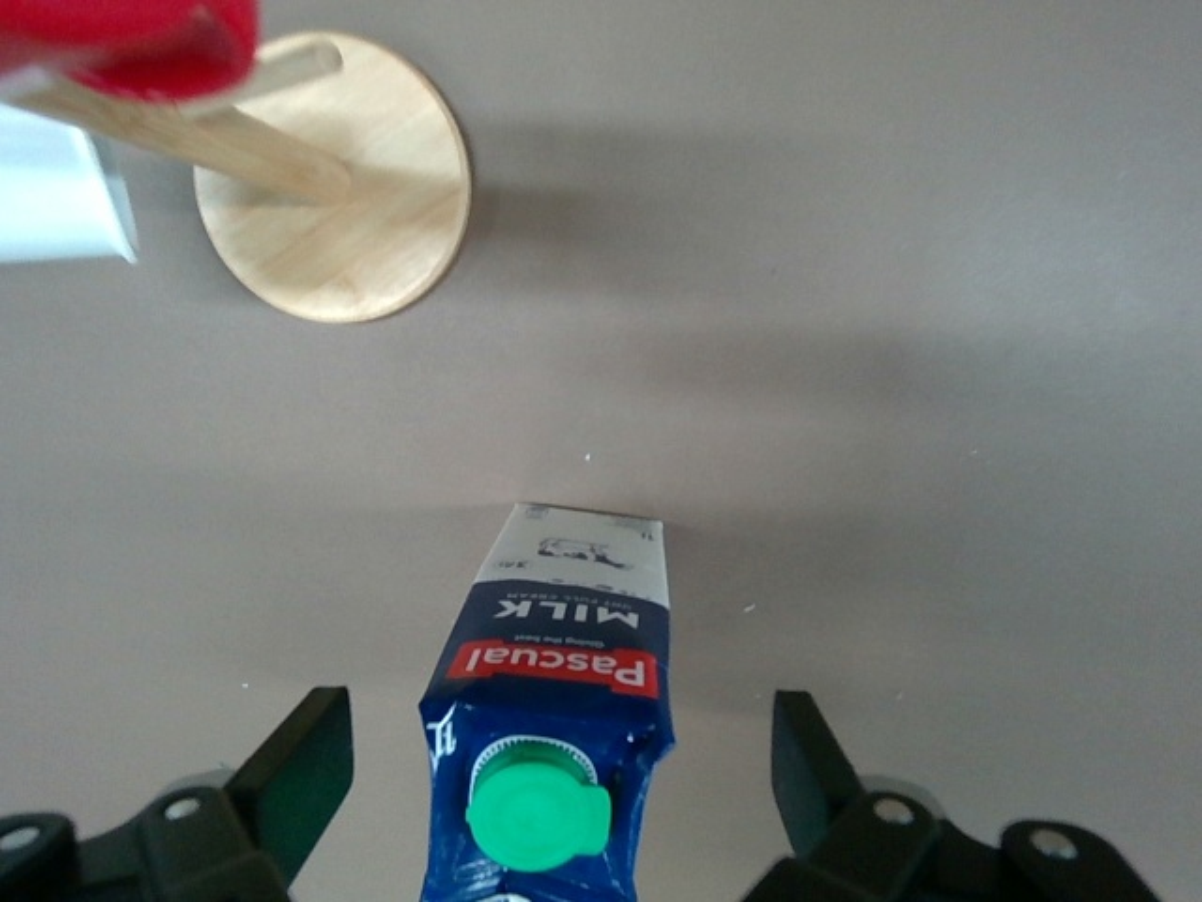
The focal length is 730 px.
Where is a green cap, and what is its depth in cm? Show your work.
Position in the image: (536, 812)
Endpoints: (470, 807), (611, 807)
Size in the image = 611 - 470 = 141 px
Physical size ≈ 3.5 cm
Depth = focal length × physical size / size in the image = 730 × 3.5 / 141 = 18.1 cm
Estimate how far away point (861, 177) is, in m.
0.332
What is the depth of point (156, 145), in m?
0.202
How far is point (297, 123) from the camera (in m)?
0.320
